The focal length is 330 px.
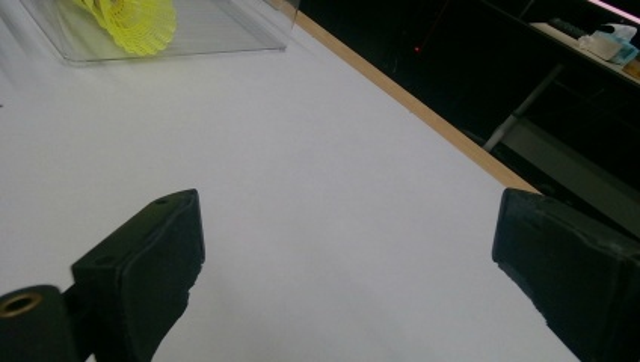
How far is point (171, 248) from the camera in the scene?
75mm

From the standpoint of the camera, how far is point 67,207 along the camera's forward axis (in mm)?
188

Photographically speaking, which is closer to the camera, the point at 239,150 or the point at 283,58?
the point at 239,150

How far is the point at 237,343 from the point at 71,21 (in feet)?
0.89

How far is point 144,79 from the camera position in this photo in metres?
0.30

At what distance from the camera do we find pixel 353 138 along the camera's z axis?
346 millimetres

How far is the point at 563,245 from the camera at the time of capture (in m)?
0.07

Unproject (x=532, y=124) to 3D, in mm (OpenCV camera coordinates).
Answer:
(969, -257, 1486)

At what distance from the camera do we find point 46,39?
28.8cm

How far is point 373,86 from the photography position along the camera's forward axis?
45.3cm

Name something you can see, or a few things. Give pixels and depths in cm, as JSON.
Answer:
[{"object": "tray", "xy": [227, 35], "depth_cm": 35.9}, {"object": "shuttlecock", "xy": [133, 18], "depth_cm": 28.2}]

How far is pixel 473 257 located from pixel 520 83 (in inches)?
57.87

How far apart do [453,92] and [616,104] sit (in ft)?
2.14

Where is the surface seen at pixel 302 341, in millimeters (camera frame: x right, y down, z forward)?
(-9, 89, 181)

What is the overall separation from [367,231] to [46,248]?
0.20 m

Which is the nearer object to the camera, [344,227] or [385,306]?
[385,306]

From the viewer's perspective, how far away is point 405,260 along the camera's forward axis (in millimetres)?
249

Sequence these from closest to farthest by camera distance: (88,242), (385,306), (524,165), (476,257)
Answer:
1. (88,242)
2. (385,306)
3. (476,257)
4. (524,165)
